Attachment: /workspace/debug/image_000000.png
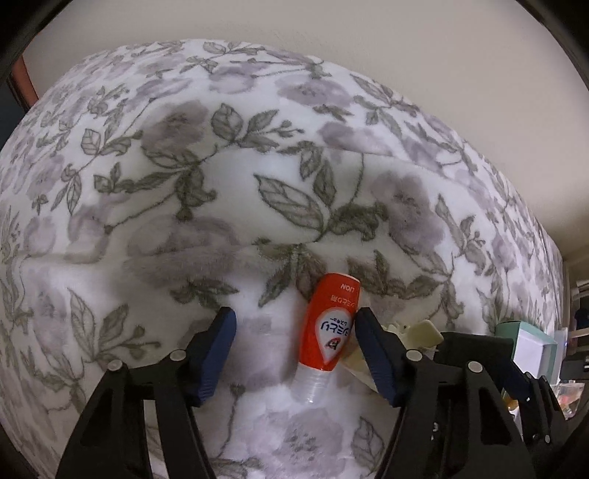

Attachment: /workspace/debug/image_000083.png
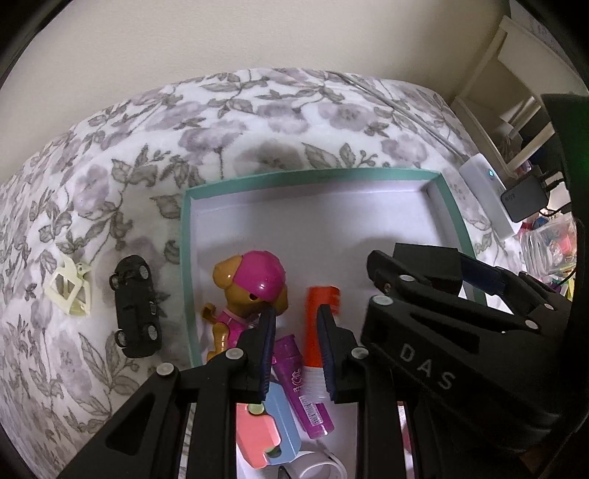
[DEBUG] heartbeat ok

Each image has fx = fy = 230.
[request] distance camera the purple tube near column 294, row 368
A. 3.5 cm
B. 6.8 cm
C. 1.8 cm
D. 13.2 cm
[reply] D
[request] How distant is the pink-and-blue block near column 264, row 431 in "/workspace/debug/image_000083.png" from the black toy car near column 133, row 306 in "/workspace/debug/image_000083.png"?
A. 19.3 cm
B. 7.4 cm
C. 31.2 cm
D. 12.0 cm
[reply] D
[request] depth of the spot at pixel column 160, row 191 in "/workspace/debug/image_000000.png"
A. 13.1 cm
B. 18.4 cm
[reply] A
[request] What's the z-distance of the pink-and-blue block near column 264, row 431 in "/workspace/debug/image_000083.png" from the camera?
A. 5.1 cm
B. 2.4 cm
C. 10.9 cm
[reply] C
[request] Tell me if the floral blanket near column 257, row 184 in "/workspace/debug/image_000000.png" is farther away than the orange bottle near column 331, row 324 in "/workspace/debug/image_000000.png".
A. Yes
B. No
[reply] A
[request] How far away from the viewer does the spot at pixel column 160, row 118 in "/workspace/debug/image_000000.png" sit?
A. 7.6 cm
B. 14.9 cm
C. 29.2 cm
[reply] B
